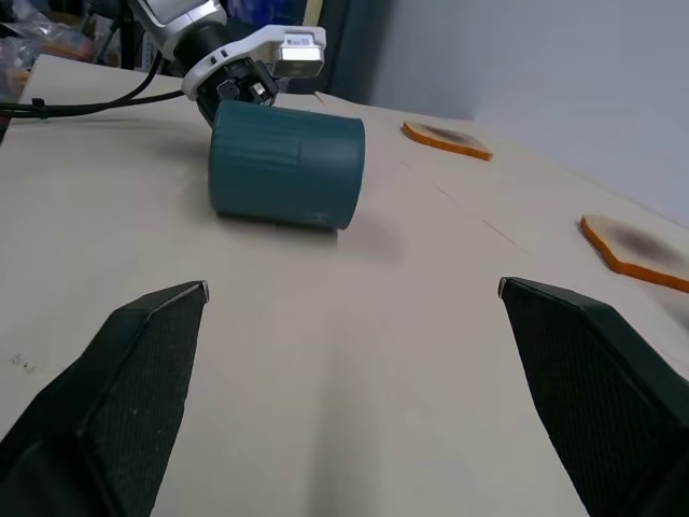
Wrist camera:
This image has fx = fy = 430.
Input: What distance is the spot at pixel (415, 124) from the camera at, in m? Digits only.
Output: 0.69
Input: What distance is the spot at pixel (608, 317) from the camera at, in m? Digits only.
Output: 0.07
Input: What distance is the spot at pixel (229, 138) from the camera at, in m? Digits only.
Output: 0.25
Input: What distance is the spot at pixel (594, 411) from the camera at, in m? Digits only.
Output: 0.07
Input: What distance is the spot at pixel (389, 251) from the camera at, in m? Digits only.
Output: 0.31
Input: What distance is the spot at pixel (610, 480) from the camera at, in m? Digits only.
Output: 0.06
